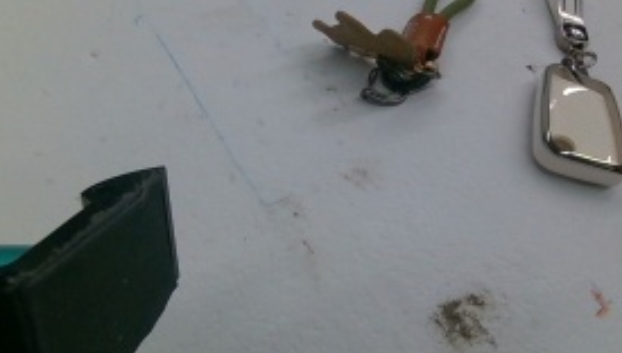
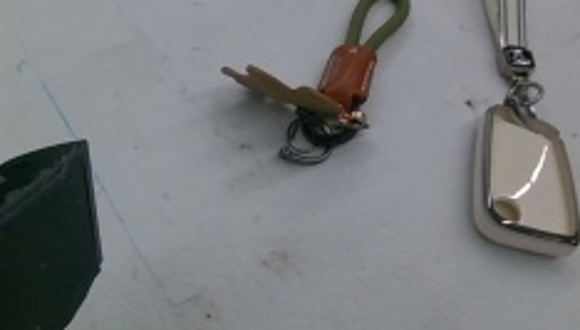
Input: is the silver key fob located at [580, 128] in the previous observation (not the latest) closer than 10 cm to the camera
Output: No.
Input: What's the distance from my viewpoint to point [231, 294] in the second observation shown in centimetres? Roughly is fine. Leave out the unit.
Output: 20
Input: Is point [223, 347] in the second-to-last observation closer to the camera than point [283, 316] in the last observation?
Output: Yes.
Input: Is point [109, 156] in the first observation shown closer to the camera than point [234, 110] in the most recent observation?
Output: Yes.
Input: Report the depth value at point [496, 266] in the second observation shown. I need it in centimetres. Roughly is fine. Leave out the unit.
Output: 21
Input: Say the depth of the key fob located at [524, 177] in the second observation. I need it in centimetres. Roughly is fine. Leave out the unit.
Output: 22
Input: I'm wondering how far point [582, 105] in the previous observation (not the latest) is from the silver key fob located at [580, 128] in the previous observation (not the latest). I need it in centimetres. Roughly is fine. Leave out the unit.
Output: 2
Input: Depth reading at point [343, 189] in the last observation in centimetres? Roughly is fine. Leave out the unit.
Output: 23
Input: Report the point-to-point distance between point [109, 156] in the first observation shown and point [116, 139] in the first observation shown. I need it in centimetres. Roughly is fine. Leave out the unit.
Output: 1
